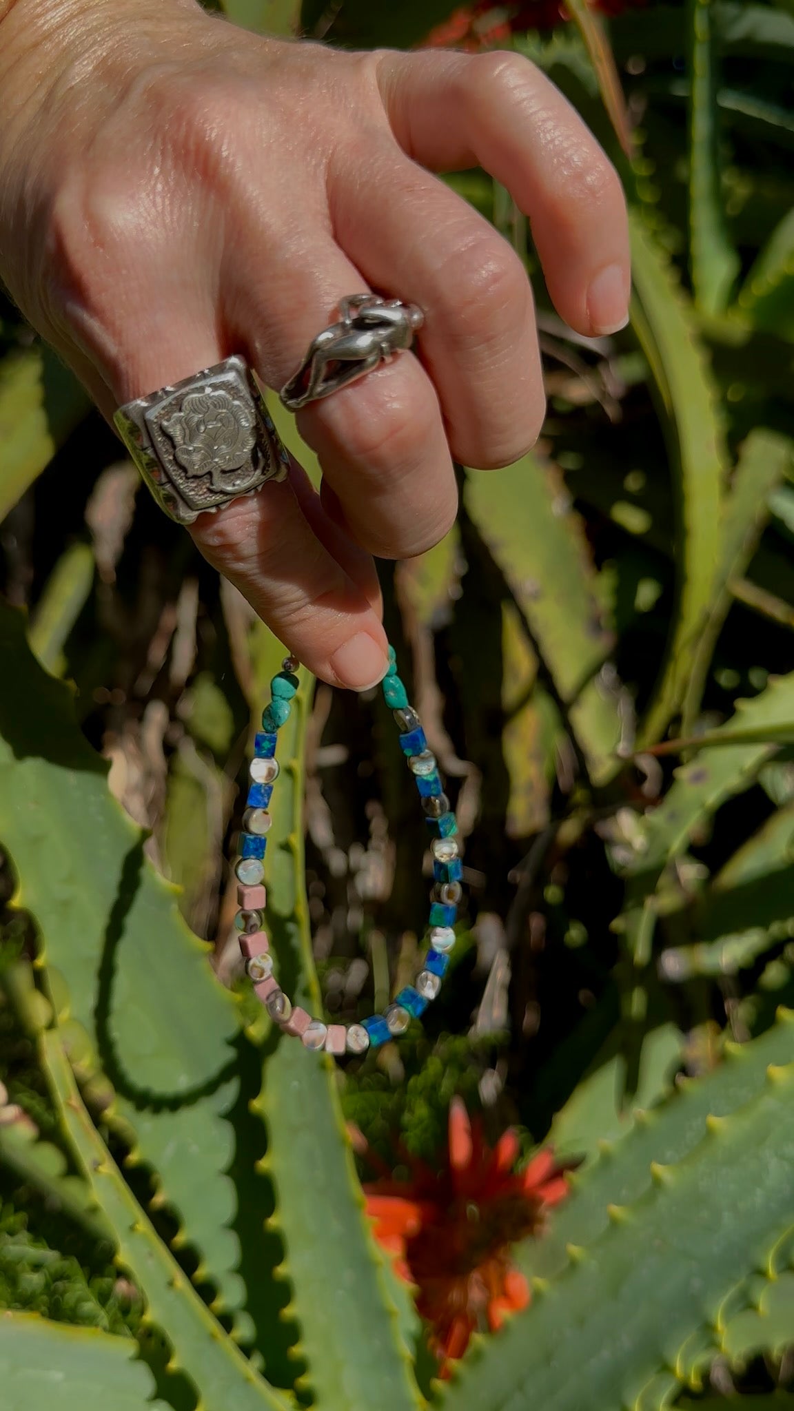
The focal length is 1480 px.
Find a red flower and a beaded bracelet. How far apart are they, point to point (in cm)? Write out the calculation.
Red flower: at (464, 1230), depth: about 34.8 cm
Beaded bracelet: at (258, 889), depth: about 29.9 cm
Gap in the image plane: about 9.7 cm
Depth gap = 34.8 - 29.9 = 4.9 cm
Distance = sqrt(gap in the image plane^2 + depth gap^2) = sqrt(9.7^2 + 4.9^2) = 10.9 cm
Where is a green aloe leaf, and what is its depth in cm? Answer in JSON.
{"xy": [687, 460], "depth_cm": 36.7}
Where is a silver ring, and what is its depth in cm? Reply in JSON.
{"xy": [204, 441], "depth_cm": 23.7}
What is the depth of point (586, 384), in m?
0.430
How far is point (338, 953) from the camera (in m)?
0.445
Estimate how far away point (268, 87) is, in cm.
24.4
